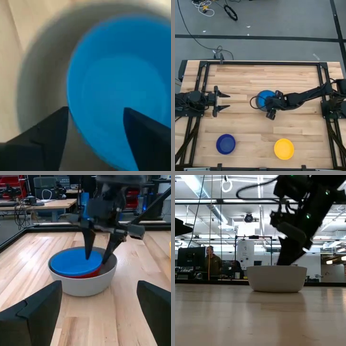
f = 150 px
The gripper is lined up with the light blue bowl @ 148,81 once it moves 0.046 meters to the right and 0.011 meters up.
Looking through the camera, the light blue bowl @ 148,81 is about 0.139 meters away.
